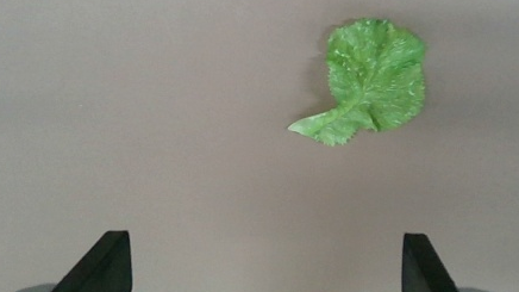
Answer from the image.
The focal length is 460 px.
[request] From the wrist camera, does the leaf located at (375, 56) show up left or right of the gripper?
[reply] Right, judging by the image.
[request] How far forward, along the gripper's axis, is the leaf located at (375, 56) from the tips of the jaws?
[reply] Something like 13.5 in.
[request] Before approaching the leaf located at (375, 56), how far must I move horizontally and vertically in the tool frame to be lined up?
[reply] You'd move 3.8 in right and 2.5 in up.
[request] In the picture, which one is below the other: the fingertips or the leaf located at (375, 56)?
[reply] In the picture, the fingertips are below the leaf located at (375, 56).
